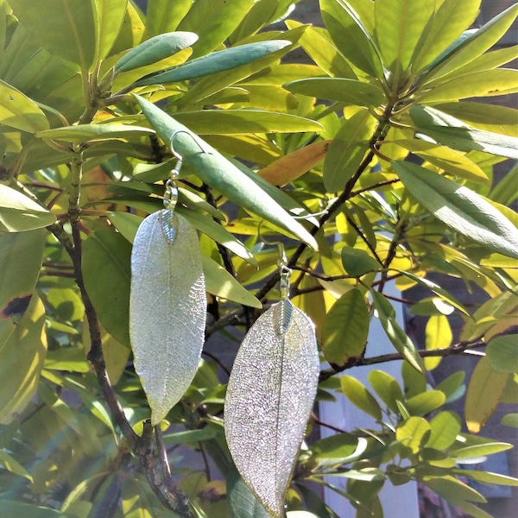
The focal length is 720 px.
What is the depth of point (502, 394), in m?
0.390
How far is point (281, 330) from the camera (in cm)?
22.6
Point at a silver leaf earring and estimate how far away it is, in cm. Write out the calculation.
Pixel: (166, 300)
Opposite edges: (158, 422), (176, 132)
Apparent size = √((176 − 158)² + (422 − 132)²) = 291 px
Real size ≈ 8.2 cm
Depth = focal length × real size / apparent size = 720 × 8.2 / 291 = 20.3 cm
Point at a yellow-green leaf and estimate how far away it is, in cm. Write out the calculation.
Pixel: (483, 394)
Opposite edges: (472, 432), (487, 358)
Apparent size = √((487 − 472)² + (432 − 358)²) = 76 px
Real size ≈ 4.1 cm
Depth = focal length × real size / apparent size = 720 × 4.1 / 76 = 38.8 cm
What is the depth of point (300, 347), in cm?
22.4
